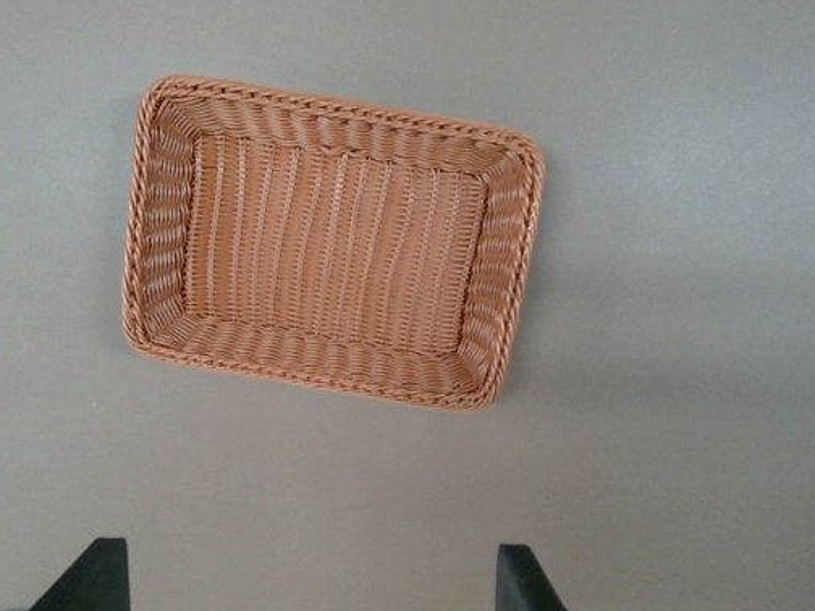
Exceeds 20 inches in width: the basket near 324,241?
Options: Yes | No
No

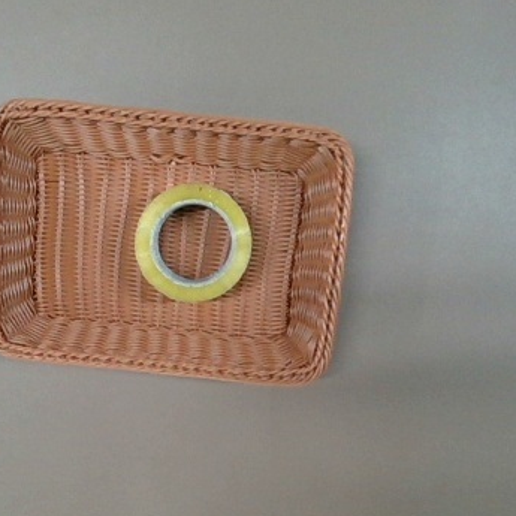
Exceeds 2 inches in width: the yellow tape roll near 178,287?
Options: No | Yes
Yes

